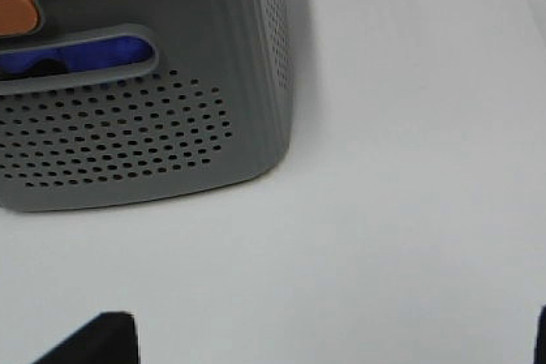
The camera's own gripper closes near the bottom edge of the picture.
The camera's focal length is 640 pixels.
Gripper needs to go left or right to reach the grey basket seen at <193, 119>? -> left
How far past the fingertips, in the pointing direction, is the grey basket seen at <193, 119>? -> 313 mm
